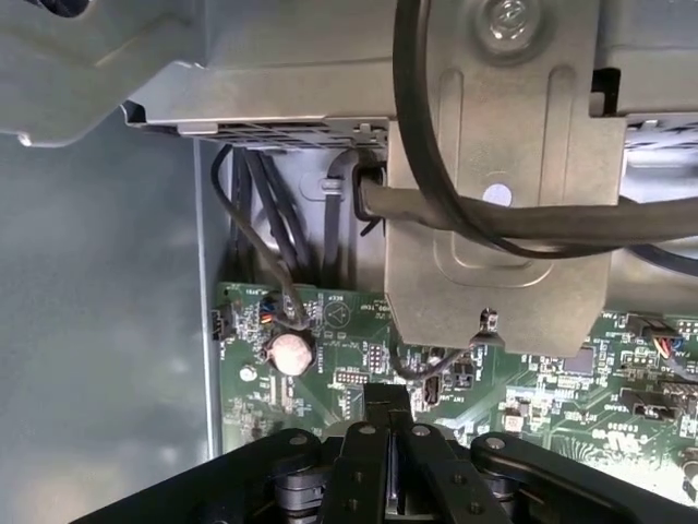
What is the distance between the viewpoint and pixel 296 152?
20.1 centimetres

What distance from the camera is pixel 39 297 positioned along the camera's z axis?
0.386ft

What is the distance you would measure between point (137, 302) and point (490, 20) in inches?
5.65

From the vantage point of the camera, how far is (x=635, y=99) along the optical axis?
8.7cm

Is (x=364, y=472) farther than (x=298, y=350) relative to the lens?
No

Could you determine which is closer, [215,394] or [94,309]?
[94,309]

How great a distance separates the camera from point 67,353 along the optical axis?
0.127 m

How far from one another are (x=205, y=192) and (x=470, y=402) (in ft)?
0.497

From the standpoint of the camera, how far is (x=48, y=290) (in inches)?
4.74

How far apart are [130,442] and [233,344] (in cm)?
6.4

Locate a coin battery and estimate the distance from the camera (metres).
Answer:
(291, 352), 0.196 metres

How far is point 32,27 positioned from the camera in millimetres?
61

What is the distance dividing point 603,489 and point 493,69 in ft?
0.293

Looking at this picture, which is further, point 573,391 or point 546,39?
point 573,391

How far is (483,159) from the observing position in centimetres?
9.3

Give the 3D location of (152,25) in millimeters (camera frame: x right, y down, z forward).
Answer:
(-39, -48, 84)

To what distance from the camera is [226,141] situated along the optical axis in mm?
157

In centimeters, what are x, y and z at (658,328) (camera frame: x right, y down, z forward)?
(11.2, 2.2, 15.6)
